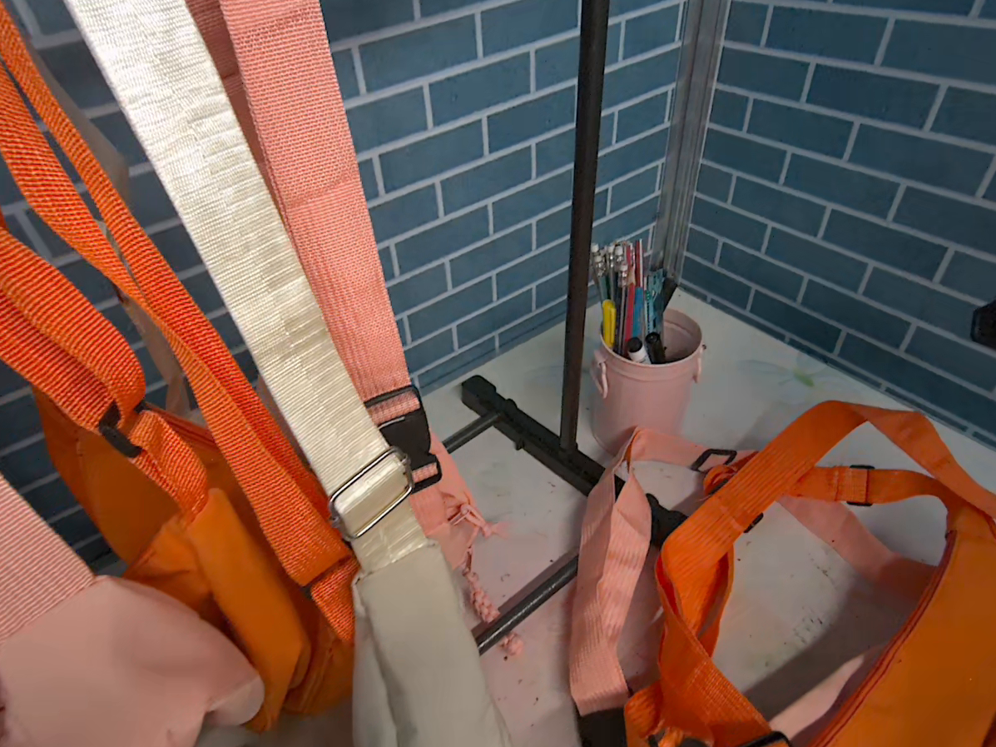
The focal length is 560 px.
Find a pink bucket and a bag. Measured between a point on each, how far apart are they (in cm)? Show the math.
Pink bucket: pixel (643, 392), depth ≈ 50.9 cm
Bag: pixel (920, 715), depth ≈ 33.4 cm
Offset in the image plane ≈ 22.1 cm
Depth offset = 50.9 − 33.4 = 17.5 cm
Total distance = √(offset in the image plane² + depth offset²) = √(22.1² + 17.5²) = 28.2 cm
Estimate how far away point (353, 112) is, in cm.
49.0
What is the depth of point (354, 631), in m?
0.271
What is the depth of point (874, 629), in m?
0.434
